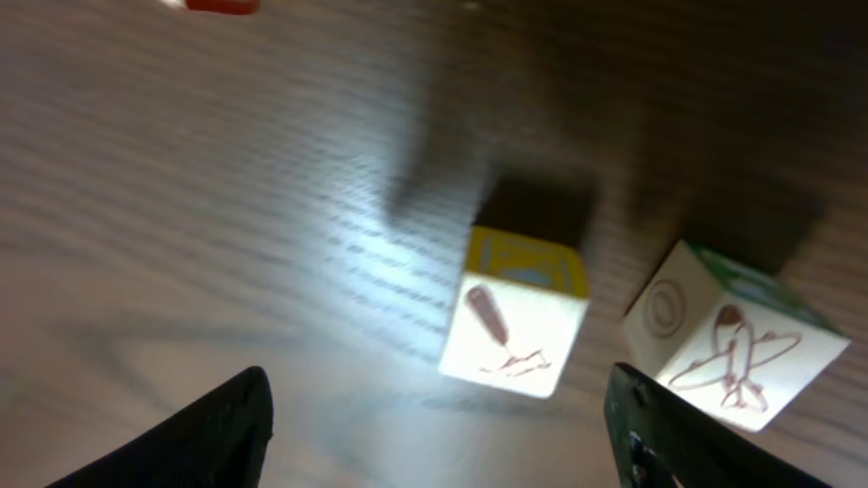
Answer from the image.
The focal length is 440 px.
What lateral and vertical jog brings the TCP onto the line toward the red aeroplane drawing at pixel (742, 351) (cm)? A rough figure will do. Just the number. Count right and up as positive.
7, 1

